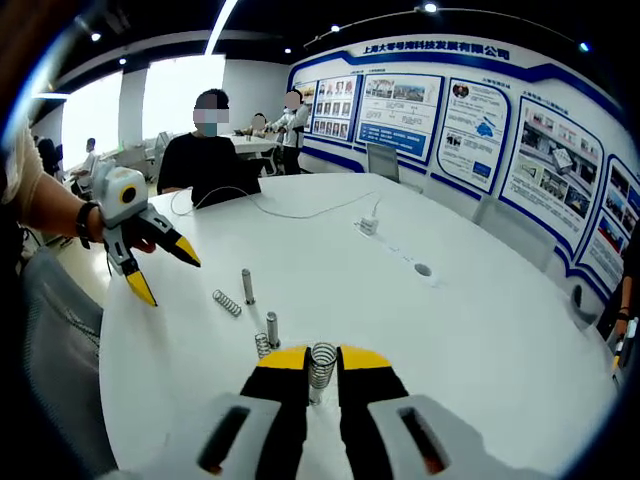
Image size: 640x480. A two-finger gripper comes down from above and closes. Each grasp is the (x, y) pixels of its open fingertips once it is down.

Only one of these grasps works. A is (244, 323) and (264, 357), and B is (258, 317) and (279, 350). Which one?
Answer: B

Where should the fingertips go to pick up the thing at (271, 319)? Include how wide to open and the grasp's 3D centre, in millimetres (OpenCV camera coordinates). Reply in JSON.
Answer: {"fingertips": [[258, 330], [286, 327]], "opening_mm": 32, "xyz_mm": [-59, 92, 221]}

